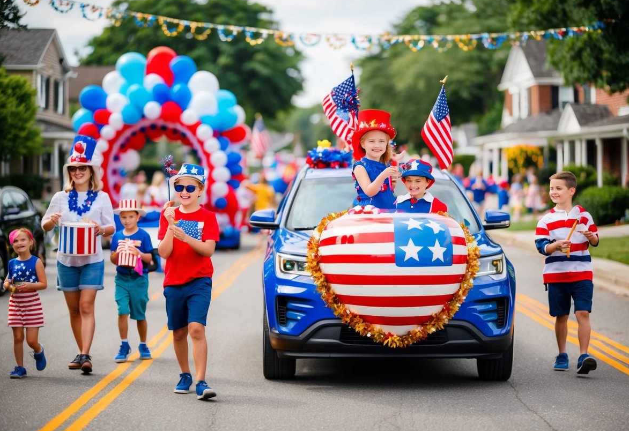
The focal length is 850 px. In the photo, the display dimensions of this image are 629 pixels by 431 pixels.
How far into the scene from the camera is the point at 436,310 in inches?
243

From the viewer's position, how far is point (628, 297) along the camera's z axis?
12.8m

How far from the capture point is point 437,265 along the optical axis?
6.04 meters

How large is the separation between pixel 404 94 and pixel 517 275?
4610cm

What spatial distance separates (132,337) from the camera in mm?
9361

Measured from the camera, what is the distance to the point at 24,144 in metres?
26.9

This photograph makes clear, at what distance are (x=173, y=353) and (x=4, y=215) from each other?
20.3 feet

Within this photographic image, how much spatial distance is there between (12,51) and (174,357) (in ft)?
109

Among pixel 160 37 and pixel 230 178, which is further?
pixel 160 37

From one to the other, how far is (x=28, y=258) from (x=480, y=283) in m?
3.85

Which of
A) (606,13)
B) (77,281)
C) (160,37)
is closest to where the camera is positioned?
(77,281)

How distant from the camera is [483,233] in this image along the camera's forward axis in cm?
741

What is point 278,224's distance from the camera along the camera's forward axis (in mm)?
7723

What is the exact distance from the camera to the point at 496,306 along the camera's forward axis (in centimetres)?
663

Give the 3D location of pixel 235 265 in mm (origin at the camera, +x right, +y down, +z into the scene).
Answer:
(-1616, 1010, 17407)

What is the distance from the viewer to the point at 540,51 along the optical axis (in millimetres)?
47711

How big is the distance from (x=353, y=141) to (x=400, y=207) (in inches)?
26.4

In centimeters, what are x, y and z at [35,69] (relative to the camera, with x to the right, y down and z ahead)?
(-1282, -668, 3923)

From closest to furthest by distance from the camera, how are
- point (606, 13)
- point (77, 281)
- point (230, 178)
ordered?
point (77, 281) → point (606, 13) → point (230, 178)

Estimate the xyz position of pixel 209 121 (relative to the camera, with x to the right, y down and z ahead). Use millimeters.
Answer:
(-2540, -2273, 20767)

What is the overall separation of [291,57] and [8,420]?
5143 centimetres

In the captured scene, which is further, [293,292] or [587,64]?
[587,64]
